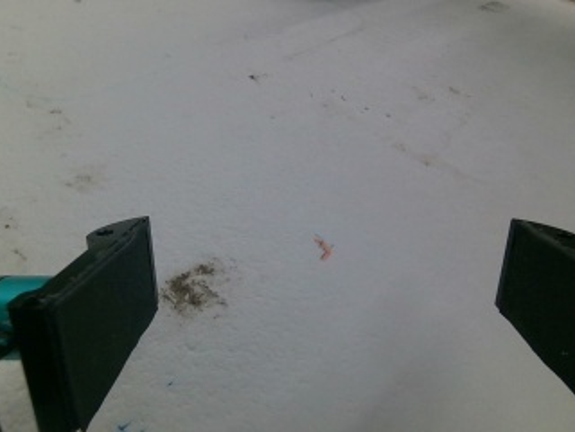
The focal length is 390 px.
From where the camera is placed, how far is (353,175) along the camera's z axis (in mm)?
200

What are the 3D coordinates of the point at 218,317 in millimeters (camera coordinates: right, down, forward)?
(-24, 35, 136)

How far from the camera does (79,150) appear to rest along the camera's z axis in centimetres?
18.2

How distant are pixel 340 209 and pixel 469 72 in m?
0.209

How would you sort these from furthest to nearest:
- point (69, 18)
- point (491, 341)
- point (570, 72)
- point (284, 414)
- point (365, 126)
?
point (570, 72)
point (69, 18)
point (365, 126)
point (491, 341)
point (284, 414)

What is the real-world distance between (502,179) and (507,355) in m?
0.112

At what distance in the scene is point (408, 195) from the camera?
0.197 metres

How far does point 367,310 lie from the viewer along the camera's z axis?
0.486 ft

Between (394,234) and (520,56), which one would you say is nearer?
(394,234)

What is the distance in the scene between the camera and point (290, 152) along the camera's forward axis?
0.205m

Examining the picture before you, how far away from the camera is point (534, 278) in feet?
0.280

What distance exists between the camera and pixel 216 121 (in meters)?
0.213

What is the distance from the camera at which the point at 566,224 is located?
0.202m

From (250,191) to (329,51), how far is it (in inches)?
6.62

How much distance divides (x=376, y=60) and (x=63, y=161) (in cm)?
22.9

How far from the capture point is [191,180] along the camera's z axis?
0.179 meters

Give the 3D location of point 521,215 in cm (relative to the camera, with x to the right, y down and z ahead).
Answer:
(12.1, 0.0, 20.1)

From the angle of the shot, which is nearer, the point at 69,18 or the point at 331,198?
the point at 331,198

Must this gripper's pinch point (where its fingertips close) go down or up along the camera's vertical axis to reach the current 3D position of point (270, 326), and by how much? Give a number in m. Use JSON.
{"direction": "down", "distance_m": 0.031}

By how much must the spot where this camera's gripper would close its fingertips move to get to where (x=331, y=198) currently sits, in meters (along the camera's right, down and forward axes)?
(0.011, -0.016, 0.072)

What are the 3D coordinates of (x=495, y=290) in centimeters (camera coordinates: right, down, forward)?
(8.8, 3.2, 16.4)

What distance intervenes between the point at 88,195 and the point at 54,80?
0.317 ft

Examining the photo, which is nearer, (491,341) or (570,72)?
(491,341)

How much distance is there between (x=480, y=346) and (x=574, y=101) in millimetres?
264

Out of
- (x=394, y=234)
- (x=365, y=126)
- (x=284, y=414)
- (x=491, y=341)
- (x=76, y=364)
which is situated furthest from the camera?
(x=365, y=126)

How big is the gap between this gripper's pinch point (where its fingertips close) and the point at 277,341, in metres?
0.043

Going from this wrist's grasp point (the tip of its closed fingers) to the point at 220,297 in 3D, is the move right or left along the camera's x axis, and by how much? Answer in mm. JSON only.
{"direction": "left", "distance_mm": 34}
